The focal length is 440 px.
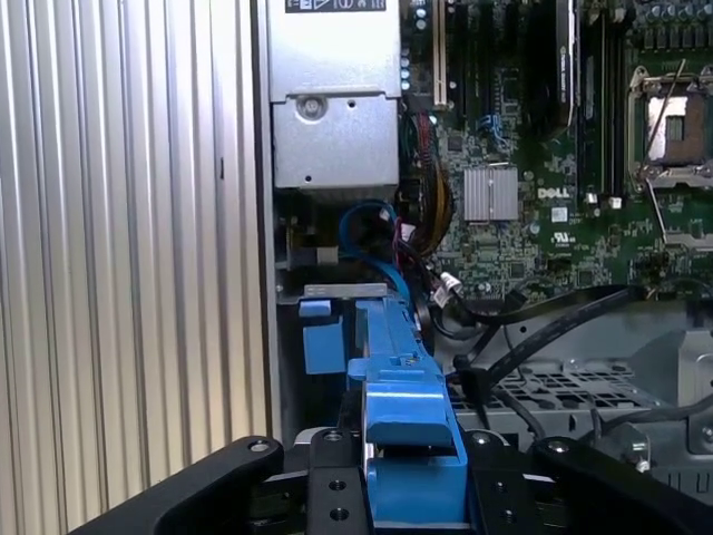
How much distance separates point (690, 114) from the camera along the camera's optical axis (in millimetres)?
356

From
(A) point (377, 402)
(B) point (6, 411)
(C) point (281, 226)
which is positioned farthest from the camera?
(B) point (6, 411)

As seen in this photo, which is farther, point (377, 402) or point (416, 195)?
point (416, 195)

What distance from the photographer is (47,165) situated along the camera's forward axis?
1.259ft

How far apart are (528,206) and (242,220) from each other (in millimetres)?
245

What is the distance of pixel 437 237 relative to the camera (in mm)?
304

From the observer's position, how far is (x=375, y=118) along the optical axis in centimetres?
21.9

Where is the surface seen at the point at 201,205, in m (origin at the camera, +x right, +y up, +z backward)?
(-0.138, 0.059, -0.387)

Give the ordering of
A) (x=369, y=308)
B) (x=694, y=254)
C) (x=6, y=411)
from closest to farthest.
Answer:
1. (x=369, y=308)
2. (x=694, y=254)
3. (x=6, y=411)

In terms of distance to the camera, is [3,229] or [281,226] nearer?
[281,226]

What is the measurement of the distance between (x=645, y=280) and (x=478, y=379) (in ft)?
0.899

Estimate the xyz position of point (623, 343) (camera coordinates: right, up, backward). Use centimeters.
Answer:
(23.4, -6.3, -38.4)

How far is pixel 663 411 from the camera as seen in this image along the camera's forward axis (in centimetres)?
25.6

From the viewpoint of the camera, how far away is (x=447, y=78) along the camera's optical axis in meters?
0.351

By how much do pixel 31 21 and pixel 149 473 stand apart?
1.351 feet

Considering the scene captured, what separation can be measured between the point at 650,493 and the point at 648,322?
35.4 cm

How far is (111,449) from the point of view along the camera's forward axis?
39.4cm

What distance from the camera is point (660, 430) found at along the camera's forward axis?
294 millimetres

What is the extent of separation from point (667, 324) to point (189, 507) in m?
0.426

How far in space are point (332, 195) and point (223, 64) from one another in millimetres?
217

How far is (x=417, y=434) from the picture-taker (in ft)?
0.330

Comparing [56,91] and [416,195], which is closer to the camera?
[416,195]

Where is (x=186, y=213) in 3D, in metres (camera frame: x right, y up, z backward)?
(-0.151, 0.052, -0.387)
